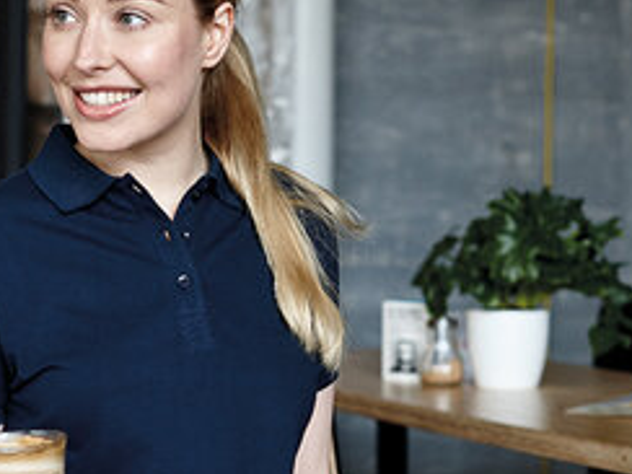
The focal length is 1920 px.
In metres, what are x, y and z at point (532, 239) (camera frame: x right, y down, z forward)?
(0.44, 0.01, 3.88)

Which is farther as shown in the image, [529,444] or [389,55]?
[389,55]

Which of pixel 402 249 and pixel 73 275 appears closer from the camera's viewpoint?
pixel 73 275

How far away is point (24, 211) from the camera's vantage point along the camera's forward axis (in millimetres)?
1758

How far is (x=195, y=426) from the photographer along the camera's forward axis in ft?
5.73

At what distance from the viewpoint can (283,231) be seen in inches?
74.0

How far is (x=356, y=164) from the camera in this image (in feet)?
16.4

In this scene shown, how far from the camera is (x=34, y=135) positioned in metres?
4.72

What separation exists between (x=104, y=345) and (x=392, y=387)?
7.42 ft

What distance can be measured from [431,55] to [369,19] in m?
0.20

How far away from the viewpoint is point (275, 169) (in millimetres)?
2014

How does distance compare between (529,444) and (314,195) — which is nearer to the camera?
(314,195)

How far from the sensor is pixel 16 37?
4667mm

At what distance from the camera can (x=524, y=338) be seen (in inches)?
154

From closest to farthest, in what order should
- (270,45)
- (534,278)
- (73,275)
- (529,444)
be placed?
(73,275) < (529,444) < (534,278) < (270,45)

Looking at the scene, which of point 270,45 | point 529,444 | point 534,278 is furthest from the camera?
point 270,45

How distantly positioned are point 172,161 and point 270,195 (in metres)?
0.12

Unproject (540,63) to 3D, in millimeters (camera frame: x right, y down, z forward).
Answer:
(604, -467, 5187)

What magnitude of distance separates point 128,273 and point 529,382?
89.5 inches

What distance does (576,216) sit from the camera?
154 inches

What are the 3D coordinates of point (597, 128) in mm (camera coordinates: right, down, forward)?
(766, -297, 5240)

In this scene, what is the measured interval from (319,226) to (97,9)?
37 centimetres
